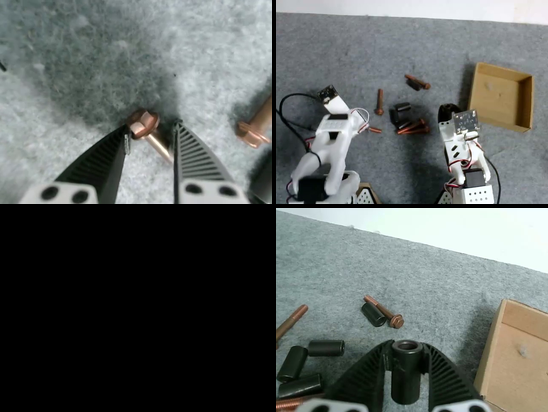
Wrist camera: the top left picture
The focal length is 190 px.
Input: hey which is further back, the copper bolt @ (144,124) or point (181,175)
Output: It's the copper bolt @ (144,124).
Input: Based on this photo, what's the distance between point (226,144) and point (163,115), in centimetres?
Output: About 4.8cm, straight-line.
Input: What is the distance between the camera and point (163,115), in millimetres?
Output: Point (163,115) sits about 118mm away.
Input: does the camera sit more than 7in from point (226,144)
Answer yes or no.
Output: No.
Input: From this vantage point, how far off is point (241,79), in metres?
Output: Estimated at 0.117m.
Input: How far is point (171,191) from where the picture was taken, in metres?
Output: It's about 0.133m away.
